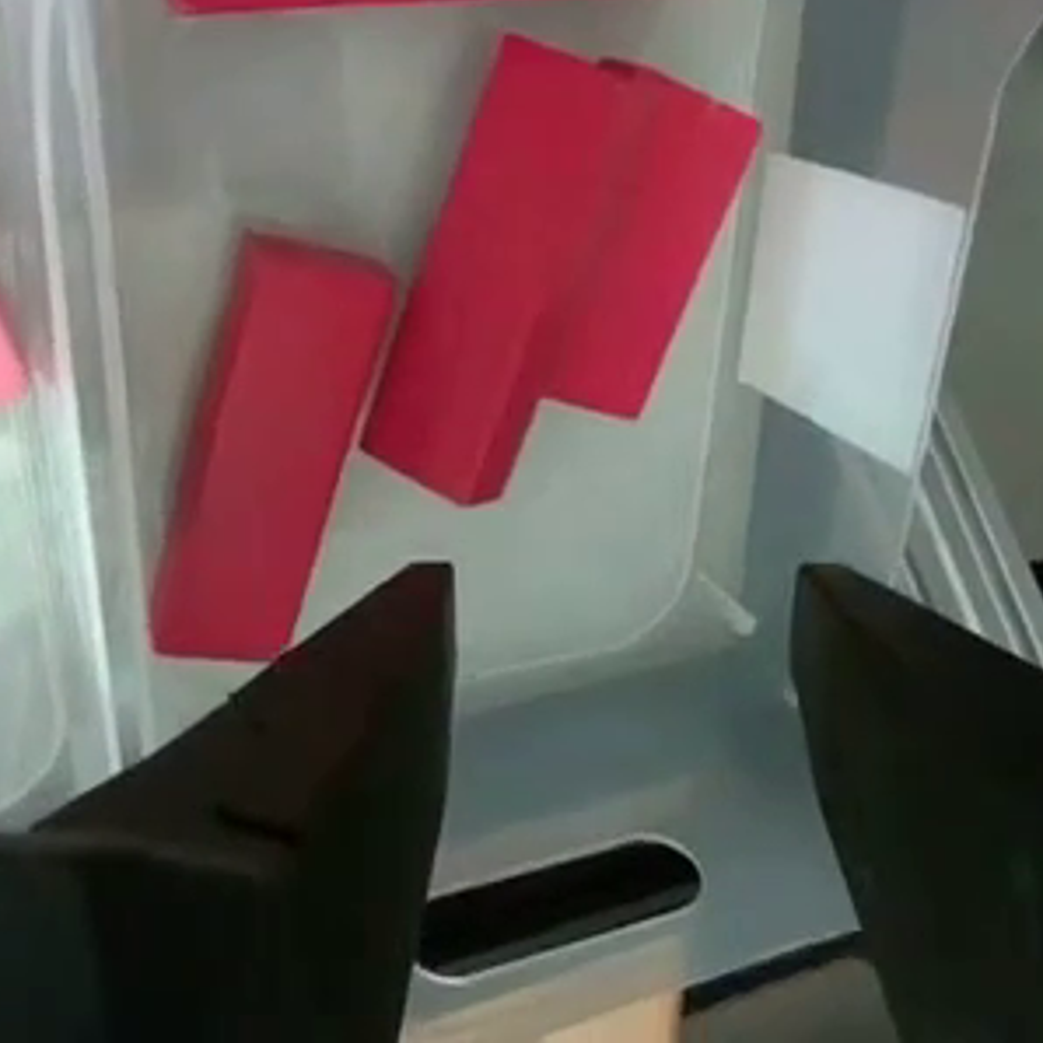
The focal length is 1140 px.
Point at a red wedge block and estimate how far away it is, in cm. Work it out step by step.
Pixel: (698, 145)
Edge pixels: (627, 414), (686, 90)
Apparent size = √((686 − 627)² + (414 − 90)²) = 329 px
Physical size ≈ 6.1 cm
Distance from the camera = focal length × physical size / apparent size = 1140 × 6.1 / 329 = 21.1 cm
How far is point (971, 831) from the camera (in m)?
0.070
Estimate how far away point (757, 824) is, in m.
0.221
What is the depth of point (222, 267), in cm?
19.9
